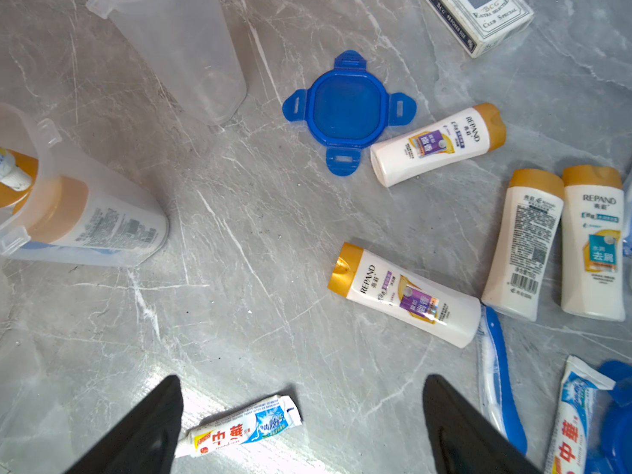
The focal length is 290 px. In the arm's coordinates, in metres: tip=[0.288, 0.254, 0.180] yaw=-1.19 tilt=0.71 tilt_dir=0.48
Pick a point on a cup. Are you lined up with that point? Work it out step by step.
Cup: at (12, 242)
Spot straight below the gripper: (320, 335)
Error right in the picture ≈ -0.155 m
Error up in the picture ≈ 0.054 m
Picture right, in the arm's axes = (cos(yaw), sin(yaw)) = (cos(-1.19), sin(-1.19)) = (0.372, -0.928)
Picture up, in the arm's axes = (-sin(yaw), cos(yaw)) = (0.928, 0.372)
Move = error right * picture right + error up * picture up = -0.155 * (0.372, -0.928) + 0.054 * (0.928, 0.372) = (-0.008, 0.164) m
Target = tip + move = (0.288, 0.254) + (-0.008, 0.164) = (0.280, 0.418) m
Length of the move = sqrt((-0.008)^2 + 0.164^2) = 0.164 m
Lined up (within 0.02 m)? 0.164 >= 0.02, so no
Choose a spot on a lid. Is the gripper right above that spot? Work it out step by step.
Lid: at (346, 109)
Spot straight below the gripper: (320, 335)
Error right in the picture ≈ 0.028 m
Error up in the picture ≈ 0.205 m
Picture right, in the arm's axes = (cos(yaw), sin(yaw)) = (cos(-1.19), sin(-1.19)) = (0.372, -0.928)
Picture up, in the arm's axes = (-sin(yaw), cos(yaw)) = (0.928, 0.372)
Move = error right * picture right + error up * picture up = 0.028 * (0.372, -0.928) + 0.205 * (0.928, 0.372) = (0.201, 0.050) m
Target = tip + move = (0.288, 0.254) + (0.201, 0.050) = (0.489, 0.304) m
Length of the move = sqrt(0.201^2 + 0.050^2) = 0.207 m
Lined up (within 0.02 m)? 0.207 >= 0.02, so no
